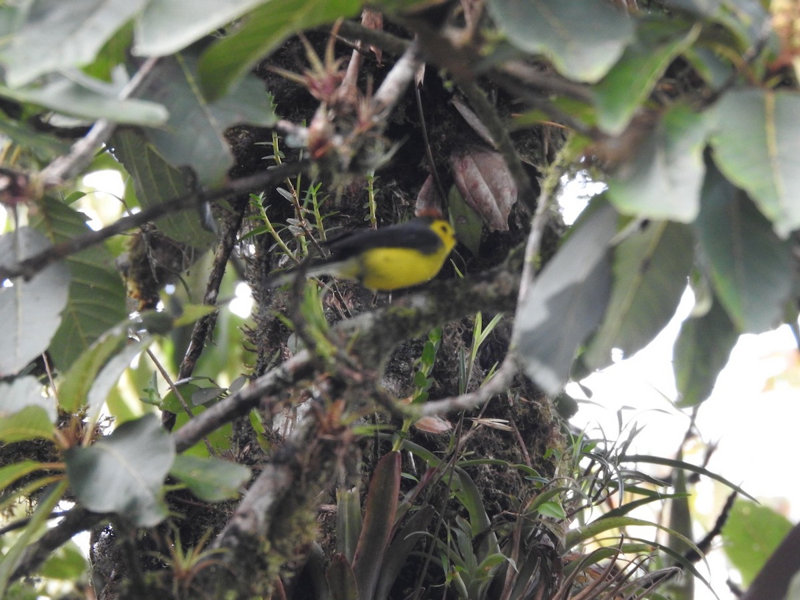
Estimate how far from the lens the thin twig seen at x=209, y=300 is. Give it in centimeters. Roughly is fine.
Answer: 85
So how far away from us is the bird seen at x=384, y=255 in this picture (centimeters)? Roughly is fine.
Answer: 77
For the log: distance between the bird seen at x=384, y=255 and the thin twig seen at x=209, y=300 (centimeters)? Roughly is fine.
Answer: 16
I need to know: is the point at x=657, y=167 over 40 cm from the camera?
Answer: Yes
